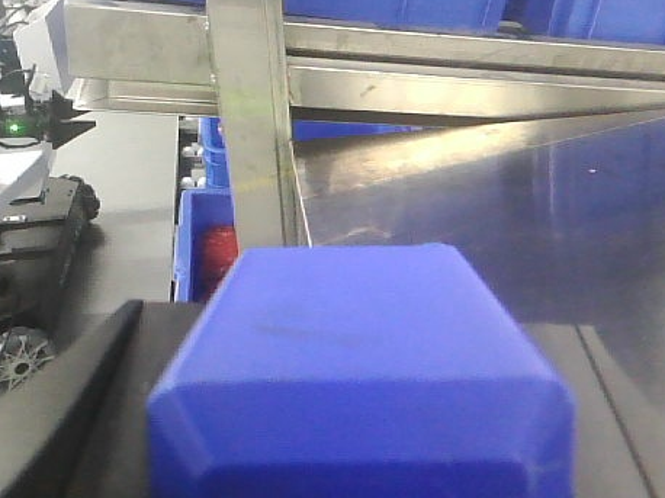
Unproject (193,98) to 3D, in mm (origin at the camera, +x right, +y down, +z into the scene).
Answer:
(-133, -145, 684)

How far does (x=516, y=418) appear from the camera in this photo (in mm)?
66

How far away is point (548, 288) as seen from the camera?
484 mm

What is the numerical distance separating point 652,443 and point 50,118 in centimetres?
125.2

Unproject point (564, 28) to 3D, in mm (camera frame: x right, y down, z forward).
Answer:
(248, -237, 758)

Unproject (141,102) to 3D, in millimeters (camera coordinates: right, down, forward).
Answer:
(-183, -141, 687)

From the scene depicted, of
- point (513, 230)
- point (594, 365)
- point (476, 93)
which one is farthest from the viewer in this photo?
point (476, 93)

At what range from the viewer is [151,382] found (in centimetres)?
9.2

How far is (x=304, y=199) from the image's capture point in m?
0.586

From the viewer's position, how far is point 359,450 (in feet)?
0.215

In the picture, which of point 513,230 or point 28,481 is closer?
point 28,481

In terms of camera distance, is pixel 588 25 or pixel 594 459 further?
pixel 588 25

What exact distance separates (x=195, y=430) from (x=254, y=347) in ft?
0.038

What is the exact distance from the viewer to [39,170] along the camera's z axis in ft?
4.596

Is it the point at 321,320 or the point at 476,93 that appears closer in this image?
the point at 321,320

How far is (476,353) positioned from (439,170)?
0.570 meters

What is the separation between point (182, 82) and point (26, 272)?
1193 millimetres

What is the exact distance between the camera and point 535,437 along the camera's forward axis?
6.5cm

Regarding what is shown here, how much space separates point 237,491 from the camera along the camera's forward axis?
0.215ft

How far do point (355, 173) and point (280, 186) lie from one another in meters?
0.099

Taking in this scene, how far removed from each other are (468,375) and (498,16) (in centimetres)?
79.4

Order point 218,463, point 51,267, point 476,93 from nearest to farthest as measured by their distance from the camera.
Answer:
1. point 218,463
2. point 476,93
3. point 51,267

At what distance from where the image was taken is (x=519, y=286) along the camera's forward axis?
48.5 cm
